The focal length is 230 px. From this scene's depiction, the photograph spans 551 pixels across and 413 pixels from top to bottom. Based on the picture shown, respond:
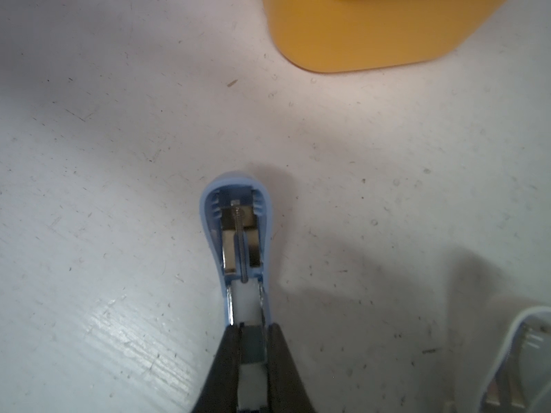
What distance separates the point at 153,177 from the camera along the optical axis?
5.30 inches

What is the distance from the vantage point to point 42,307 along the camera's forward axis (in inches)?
4.43

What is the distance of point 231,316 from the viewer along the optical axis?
11.4 cm

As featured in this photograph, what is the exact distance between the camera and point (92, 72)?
14.7 centimetres

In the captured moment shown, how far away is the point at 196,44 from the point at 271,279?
0.160m

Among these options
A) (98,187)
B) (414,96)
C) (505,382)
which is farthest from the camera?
(414,96)

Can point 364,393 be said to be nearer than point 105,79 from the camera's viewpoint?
Yes

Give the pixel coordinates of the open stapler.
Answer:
[237, 229]

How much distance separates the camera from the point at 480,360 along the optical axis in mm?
109

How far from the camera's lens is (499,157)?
162 millimetres

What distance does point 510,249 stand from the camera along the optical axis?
148 millimetres

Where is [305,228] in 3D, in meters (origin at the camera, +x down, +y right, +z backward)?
(0.012, 0.017, -0.138)

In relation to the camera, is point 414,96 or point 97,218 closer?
point 97,218

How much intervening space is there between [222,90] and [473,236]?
175 millimetres

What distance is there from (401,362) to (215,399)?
108 millimetres

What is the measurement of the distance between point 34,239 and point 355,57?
0.214 m

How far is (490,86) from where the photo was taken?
175 millimetres

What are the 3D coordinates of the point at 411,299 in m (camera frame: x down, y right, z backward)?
(0.047, 0.073, -0.135)
